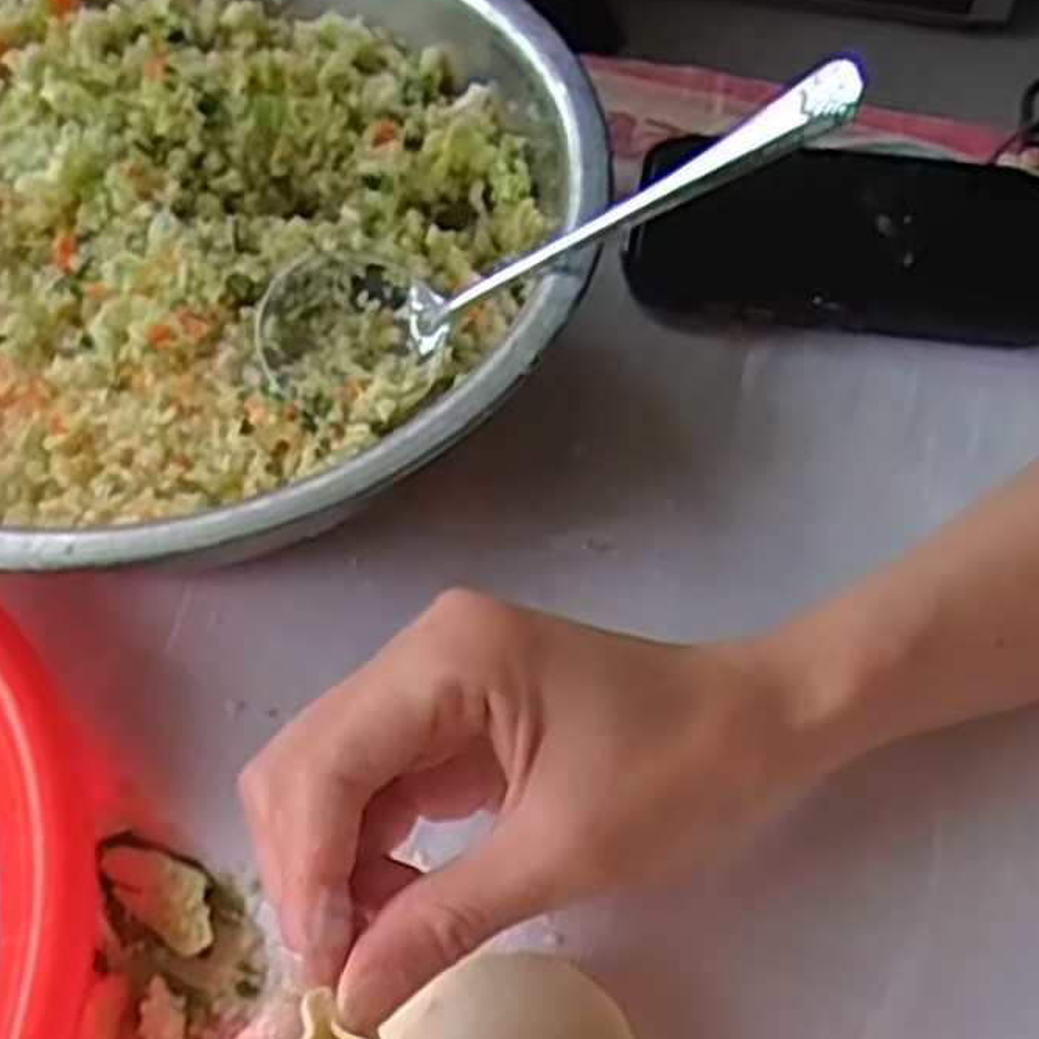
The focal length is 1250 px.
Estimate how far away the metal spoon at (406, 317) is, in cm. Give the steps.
Opposite edges: (259, 360), (865, 68)
Actual span across the line of sight ≈ 18.5 cm
Span in pixels = √((865 − 259)² + (360 − 68)²) = 673 px
Depth = focal length × actual span / span in pixels = 1250 × 18.5 / 673 = 34.4 cm
